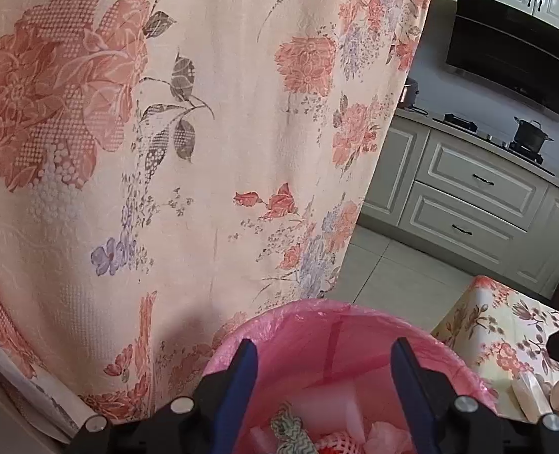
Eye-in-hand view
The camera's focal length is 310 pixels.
The point at 468,185 sits 58.2 in from the camera.
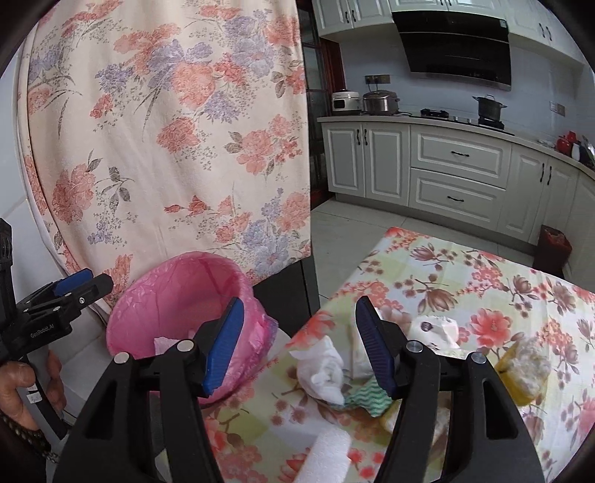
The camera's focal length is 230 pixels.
The point at 402,191 sits 63.2 in from the camera.
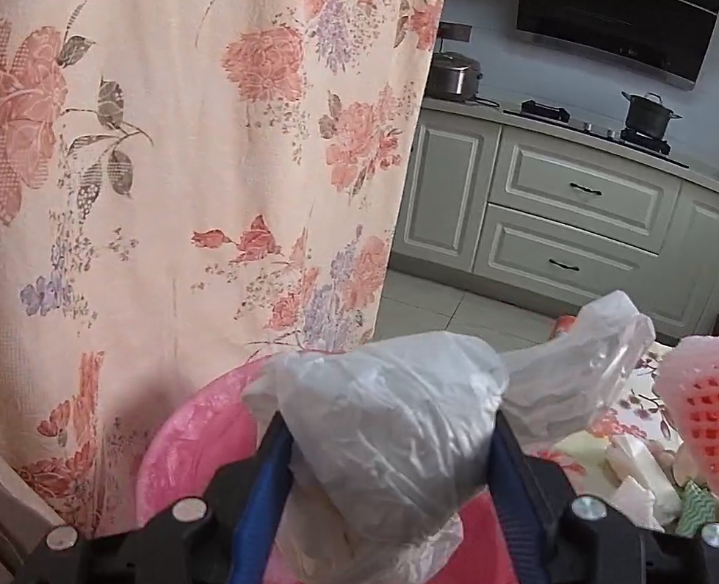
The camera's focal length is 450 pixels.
The point at 600,360 sits 4.8 in from the camera.
